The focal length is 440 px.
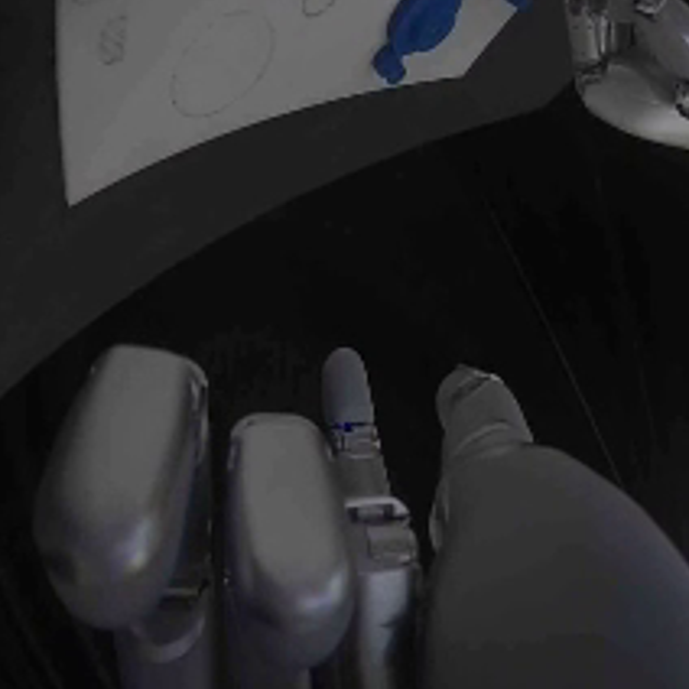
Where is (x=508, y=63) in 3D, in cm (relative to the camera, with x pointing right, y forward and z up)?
(18.4, 48.3, 28.5)

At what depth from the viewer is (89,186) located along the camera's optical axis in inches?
9.06

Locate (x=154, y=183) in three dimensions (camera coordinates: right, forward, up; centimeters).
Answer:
(-12.8, 28.3, 8.8)

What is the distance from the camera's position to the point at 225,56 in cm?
23.0

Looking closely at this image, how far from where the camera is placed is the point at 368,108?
39.4 cm

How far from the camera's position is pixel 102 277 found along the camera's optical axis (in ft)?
1.031

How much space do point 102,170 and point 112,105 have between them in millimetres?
37

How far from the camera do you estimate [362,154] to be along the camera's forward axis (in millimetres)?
467

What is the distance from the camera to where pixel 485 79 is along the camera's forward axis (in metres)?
0.492

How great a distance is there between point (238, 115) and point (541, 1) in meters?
0.322

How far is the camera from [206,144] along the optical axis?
29.3cm

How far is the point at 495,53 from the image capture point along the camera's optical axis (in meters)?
0.440

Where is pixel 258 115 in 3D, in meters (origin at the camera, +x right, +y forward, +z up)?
(-0.062, 0.295, 0.126)

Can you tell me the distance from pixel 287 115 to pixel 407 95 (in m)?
0.152

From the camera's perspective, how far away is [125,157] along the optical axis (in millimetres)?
235
